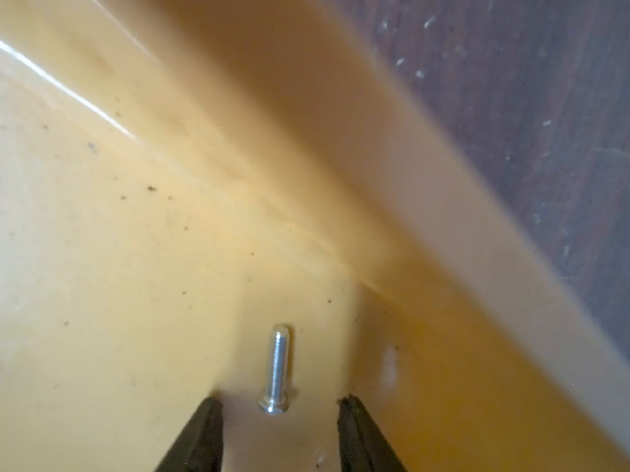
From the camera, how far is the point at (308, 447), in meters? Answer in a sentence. The camera is separated from the point at (308, 447) by 0.106 m.
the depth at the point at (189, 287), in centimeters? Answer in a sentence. From where the picture was taken, the point at (189, 287) is about 8.1 cm away.
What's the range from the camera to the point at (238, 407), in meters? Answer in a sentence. In this image, the depth of the point at (238, 407) is roughly 0.094 m.
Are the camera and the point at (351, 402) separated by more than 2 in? Yes
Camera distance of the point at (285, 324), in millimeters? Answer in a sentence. In this image, the depth of the point at (285, 324) is roughly 93 mm.
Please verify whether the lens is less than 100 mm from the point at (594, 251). No
